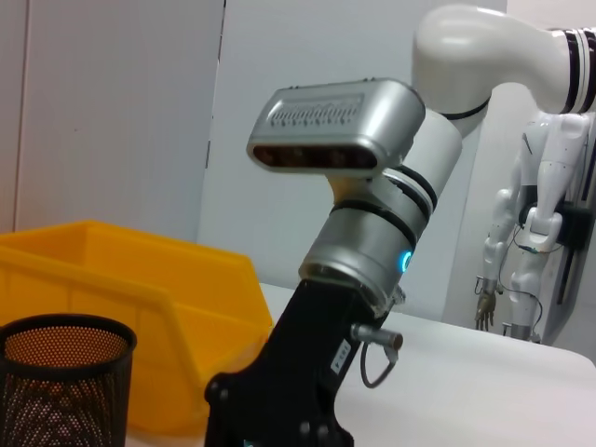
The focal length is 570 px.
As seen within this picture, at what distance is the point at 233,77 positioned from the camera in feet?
2.856

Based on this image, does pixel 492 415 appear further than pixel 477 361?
No

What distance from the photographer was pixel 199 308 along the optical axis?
54.2cm

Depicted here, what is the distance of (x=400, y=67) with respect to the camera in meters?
0.800

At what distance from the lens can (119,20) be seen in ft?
2.046

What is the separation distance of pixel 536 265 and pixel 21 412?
1.775m

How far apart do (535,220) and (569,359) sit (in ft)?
3.987

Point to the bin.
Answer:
[141, 308]

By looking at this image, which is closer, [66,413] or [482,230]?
[66,413]

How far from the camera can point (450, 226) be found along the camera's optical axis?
2.636 feet

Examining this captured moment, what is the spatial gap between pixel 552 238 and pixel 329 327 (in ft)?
5.573

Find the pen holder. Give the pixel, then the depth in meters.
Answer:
[60,386], 0.309 meters

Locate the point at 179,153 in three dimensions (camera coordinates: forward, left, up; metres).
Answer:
(0.816, 0.162, 0.105)

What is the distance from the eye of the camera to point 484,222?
8.119 ft

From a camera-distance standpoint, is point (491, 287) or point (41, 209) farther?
point (491, 287)

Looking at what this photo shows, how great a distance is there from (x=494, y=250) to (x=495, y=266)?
66mm

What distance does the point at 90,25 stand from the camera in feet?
1.905

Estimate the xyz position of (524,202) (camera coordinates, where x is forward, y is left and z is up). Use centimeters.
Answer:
(204.7, -83.3, 8.5)

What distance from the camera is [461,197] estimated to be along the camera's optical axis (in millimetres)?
792
